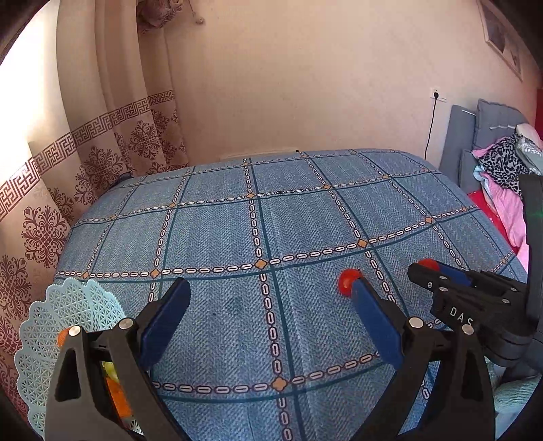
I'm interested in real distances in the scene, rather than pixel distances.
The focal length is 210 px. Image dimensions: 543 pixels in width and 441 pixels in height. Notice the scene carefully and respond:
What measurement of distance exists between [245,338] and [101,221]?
1.086ft

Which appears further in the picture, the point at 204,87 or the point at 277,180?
the point at 204,87

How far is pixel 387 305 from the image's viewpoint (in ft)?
0.263

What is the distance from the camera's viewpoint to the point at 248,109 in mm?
888

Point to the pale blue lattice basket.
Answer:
(51, 325)

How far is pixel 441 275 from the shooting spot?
4.80 inches

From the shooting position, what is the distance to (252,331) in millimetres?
170

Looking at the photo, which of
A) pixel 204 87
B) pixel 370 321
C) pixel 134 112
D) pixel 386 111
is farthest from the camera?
pixel 386 111

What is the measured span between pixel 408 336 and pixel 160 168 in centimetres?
76.5

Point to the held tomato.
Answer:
(428,263)

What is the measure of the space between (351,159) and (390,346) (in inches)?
16.19

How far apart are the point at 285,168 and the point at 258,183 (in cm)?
7.4

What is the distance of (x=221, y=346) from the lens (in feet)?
0.521

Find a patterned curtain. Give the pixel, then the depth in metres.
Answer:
(101, 152), 0.392 metres

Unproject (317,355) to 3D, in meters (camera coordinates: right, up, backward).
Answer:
(0.041, -0.113, -0.148)

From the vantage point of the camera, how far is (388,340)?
2.63 inches

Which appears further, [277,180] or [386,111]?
[386,111]

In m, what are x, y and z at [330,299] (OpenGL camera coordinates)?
(0.060, -0.075, -0.190)

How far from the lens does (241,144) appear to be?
0.995 meters

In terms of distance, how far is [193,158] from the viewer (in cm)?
102.0
